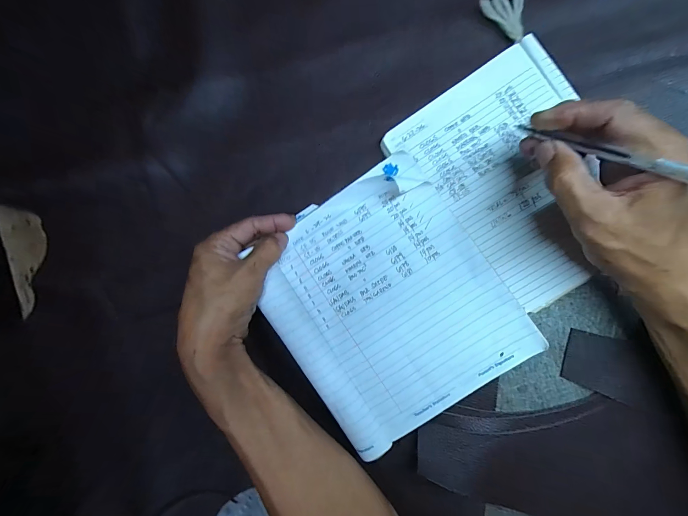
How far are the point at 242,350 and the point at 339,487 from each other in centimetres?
13.1

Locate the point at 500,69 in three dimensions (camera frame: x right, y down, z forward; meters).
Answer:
(0.133, -0.161, 0.270)

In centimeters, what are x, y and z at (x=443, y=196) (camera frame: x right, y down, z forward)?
(8.8, -5.4, 27.9)

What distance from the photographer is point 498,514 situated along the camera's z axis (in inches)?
11.01

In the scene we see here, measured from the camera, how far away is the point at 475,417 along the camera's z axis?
27.9 centimetres

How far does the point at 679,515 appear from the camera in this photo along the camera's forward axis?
0.255m

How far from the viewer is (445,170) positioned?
28.0 cm

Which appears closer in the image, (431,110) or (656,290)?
(656,290)

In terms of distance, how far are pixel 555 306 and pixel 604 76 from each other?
0.665 ft

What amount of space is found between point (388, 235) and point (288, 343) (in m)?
0.128

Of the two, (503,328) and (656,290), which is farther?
(503,328)

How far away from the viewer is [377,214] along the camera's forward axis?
0.924 feet

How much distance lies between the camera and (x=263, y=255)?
255 mm

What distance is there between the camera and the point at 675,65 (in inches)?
10.30

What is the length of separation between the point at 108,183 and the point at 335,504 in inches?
14.93

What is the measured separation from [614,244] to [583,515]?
247 millimetres

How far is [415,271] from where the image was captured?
0.911 feet

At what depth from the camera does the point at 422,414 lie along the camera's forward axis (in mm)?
275

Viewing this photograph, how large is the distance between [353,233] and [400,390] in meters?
0.144

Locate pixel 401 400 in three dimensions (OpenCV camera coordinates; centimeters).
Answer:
(5.1, 12.4, 27.6)
